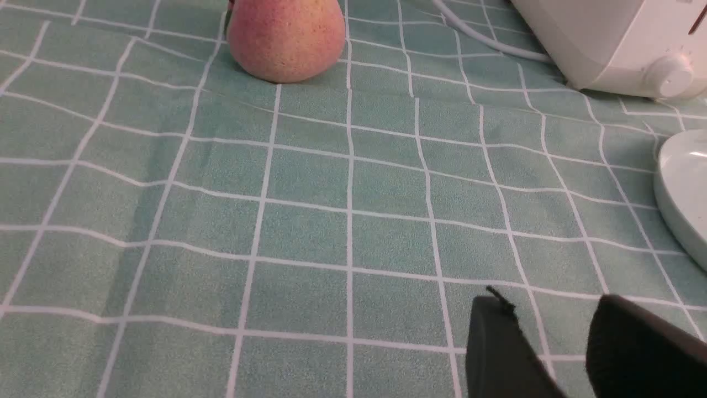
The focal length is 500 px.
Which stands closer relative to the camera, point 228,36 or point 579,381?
point 579,381

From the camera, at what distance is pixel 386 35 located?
0.42 meters

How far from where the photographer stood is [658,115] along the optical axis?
421 mm

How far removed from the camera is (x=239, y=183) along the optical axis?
26.3 cm

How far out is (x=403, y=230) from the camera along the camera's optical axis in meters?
0.27

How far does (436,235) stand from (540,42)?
262 millimetres

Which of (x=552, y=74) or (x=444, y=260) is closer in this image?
(x=444, y=260)

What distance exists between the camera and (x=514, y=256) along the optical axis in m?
0.28

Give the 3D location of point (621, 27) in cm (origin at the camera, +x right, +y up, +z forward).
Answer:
(19.0, 12.8, 36.0)

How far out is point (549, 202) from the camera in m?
0.32

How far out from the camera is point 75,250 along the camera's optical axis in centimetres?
21.5

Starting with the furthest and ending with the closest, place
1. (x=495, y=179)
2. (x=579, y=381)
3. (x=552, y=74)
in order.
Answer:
(x=552, y=74), (x=495, y=179), (x=579, y=381)

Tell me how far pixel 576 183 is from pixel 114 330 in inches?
11.23

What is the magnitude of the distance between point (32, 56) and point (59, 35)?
0.083ft

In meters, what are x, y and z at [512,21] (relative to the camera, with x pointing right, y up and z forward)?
(0.152, 0.179, 0.490)

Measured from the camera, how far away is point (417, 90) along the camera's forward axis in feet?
1.22

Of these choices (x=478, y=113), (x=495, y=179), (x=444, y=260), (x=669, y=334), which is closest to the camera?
(x=669, y=334)

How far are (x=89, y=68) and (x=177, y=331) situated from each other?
180 millimetres

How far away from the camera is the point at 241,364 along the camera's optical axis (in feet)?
0.65

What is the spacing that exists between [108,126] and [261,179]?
0.09m

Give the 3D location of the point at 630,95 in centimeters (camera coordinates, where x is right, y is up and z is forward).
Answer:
(22.4, 9.0, 41.1)

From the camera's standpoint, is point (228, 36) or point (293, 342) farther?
point (228, 36)

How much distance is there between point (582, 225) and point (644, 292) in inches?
2.00
